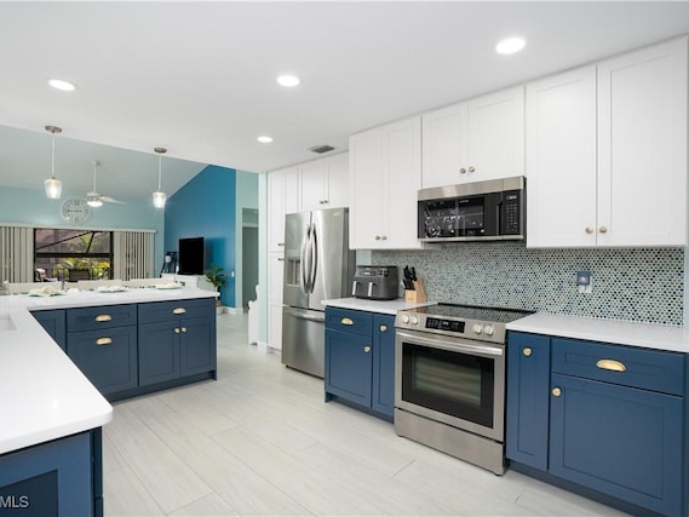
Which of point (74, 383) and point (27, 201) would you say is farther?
point (27, 201)

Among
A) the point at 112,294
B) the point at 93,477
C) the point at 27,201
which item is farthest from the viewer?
the point at 27,201

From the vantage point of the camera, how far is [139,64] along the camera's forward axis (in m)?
2.24

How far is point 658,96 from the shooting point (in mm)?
2055

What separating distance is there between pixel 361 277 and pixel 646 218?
206cm

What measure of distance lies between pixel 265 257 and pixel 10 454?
14.1 feet

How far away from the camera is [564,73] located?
2346 millimetres

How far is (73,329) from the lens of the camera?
10.1 ft

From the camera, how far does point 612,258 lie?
2474 mm

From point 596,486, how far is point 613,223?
137cm

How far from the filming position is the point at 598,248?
8.19 feet

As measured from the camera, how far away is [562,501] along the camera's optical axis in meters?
2.08

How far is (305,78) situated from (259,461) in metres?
2.43

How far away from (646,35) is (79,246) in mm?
11536

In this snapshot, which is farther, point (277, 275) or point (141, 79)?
point (277, 275)

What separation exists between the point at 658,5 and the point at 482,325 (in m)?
1.72

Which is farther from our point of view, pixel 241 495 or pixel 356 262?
pixel 356 262

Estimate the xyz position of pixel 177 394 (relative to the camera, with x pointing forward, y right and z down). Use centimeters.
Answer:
(356, -156, 126)

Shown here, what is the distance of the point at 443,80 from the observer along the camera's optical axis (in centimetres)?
249

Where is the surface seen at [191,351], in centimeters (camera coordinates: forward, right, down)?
(376, -150, 92)

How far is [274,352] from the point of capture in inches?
199

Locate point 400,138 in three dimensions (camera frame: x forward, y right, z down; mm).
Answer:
(3150, 446, -968)

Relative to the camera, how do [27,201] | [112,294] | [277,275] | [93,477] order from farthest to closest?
[27,201]
[277,275]
[112,294]
[93,477]
